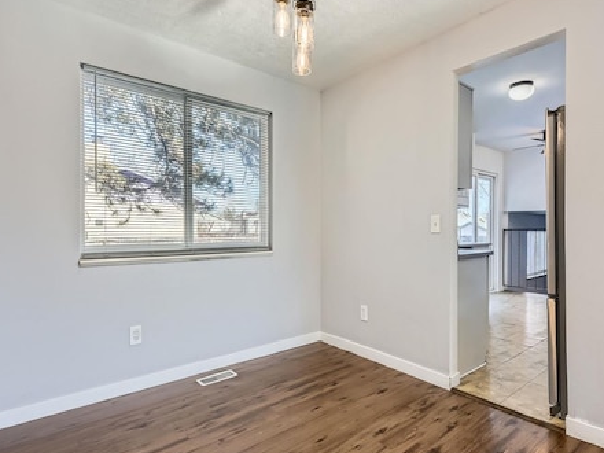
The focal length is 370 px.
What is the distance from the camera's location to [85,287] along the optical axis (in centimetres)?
250

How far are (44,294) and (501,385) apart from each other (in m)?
3.03

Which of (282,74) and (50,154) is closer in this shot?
(50,154)

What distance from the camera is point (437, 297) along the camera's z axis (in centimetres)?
258

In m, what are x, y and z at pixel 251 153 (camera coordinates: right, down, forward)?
(-0.41, -0.63, 3.26)

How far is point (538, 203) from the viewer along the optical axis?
5.89 metres

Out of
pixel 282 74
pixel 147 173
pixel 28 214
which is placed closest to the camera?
pixel 28 214

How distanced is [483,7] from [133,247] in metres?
2.79

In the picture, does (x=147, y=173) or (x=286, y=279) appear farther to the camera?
(x=286, y=279)

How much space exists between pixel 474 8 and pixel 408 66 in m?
0.63

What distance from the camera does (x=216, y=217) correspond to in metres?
3.07

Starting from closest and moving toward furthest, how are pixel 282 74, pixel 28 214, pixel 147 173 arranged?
pixel 28 214 < pixel 147 173 < pixel 282 74

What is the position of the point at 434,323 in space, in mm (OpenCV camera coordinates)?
(976, 707, 2590)

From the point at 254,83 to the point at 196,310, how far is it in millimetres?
1948

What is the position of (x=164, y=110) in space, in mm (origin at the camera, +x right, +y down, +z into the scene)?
(-985, -844, 2825)

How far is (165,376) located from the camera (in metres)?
2.77

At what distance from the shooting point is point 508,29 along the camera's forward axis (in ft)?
7.04

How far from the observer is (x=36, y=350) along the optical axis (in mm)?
2333

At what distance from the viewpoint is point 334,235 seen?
139 inches

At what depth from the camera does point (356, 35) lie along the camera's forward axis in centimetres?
260

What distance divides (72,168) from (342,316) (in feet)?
7.78

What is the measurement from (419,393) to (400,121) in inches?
79.4

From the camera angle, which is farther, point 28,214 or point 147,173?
point 147,173
